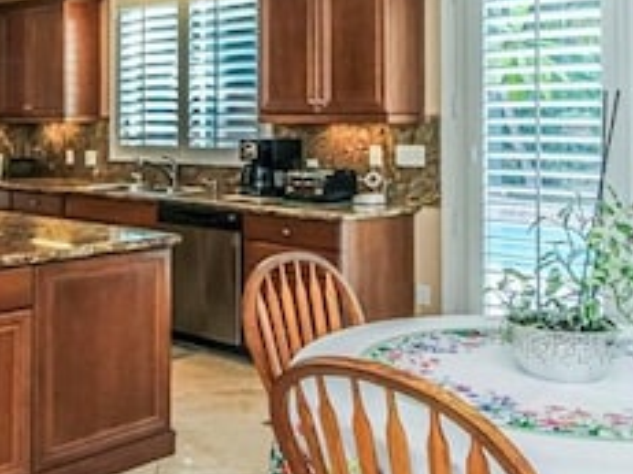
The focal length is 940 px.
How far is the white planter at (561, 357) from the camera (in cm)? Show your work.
Edge pixels: (507, 344), (614, 354)
Real size ≈ 22.2 cm
Size in pixels = √((614 − 507)² + (354 − 344)²) = 107 px
Depth = focal length × real size ÷ size in pixels = 940 × 22.2 ÷ 107 = 195.0 cm
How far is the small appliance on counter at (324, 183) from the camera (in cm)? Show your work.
Edge pixels: (283, 186), (357, 185)
Real size ≈ 40.1 cm
Size in pixels = √((357 − 283)² + (186 − 185)²) = 74 px
Depth = focal length × real size ÷ size in pixels = 940 × 40.1 ÷ 74 = 509.4 cm
